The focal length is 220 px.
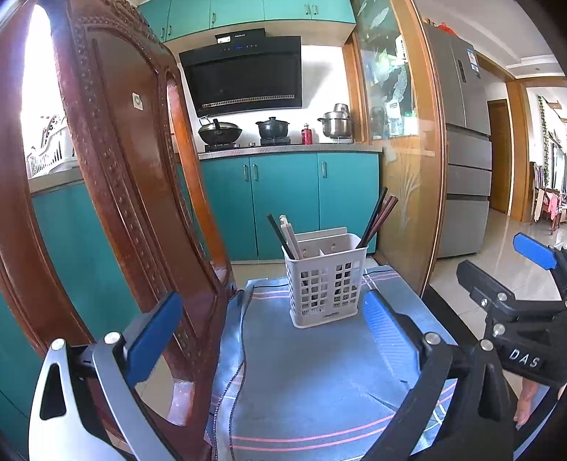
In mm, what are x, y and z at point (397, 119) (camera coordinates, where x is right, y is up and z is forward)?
(696, 665, 1110)

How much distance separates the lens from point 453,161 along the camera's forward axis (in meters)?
1.217

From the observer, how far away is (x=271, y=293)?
0.504m

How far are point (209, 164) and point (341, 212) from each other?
93.6cm

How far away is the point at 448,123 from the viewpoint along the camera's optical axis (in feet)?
3.715

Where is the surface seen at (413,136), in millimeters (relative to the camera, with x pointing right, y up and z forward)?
(700, 499, 974)

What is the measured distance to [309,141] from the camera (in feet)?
5.764

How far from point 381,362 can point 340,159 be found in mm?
1292

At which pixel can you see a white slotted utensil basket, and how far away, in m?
(325, 282), 0.381 m

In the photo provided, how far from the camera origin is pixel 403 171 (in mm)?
1145

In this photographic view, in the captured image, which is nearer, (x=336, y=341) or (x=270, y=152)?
(x=336, y=341)

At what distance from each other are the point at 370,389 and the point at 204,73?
1.970 metres

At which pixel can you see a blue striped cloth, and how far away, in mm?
(317, 376), 294 mm

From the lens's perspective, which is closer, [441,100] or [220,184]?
[441,100]

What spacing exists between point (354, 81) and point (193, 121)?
1471 millimetres

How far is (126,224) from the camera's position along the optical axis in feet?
0.575

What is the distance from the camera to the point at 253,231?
59.66 inches

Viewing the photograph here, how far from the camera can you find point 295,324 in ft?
1.366

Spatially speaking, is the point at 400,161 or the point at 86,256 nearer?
the point at 86,256
